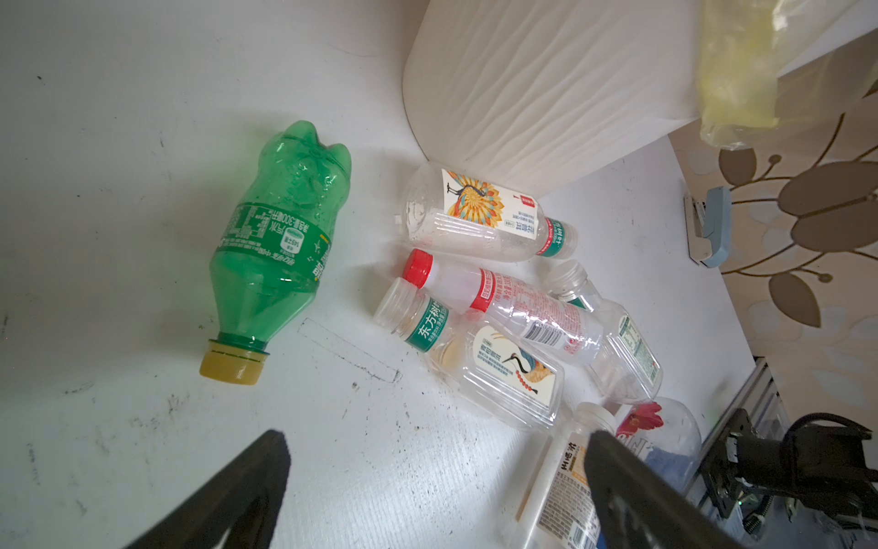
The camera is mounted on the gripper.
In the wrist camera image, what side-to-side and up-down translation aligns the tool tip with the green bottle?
Left 9.3 centimeters, up 1.9 centimeters

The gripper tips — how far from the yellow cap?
Approx. 13.5 centimeters

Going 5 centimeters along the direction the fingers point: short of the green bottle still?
Yes

